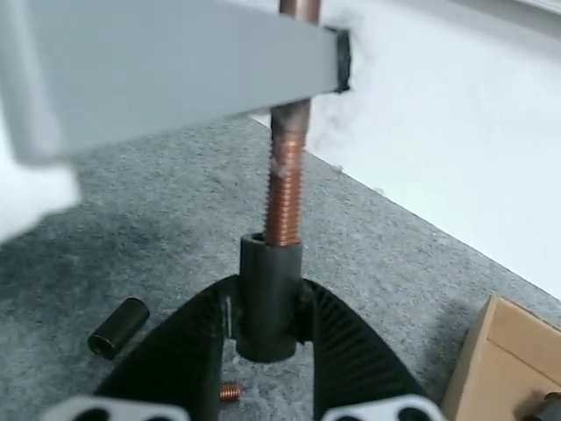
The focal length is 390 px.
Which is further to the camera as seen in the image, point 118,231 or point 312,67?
point 118,231

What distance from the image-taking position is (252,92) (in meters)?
0.09

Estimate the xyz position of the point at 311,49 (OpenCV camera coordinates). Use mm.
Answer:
(5, -43, 105)

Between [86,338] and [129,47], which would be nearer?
[129,47]

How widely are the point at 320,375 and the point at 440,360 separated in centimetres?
24.9

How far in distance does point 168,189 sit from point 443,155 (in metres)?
0.30

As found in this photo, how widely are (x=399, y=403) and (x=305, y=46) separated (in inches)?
3.36

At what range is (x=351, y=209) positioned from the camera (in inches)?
17.93

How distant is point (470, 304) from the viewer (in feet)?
1.22

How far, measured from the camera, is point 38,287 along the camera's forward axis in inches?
9.82

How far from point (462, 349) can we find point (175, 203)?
0.888ft

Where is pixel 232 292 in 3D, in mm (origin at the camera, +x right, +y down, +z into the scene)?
(-18, 25, 122)

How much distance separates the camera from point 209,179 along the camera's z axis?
0.42 metres

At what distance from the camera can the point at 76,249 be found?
0.28 meters

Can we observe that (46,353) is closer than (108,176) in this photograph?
Yes

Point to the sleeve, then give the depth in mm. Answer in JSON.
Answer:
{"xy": [270, 263], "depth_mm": 118}

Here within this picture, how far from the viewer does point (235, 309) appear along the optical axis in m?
0.12

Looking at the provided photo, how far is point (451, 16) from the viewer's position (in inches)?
15.88
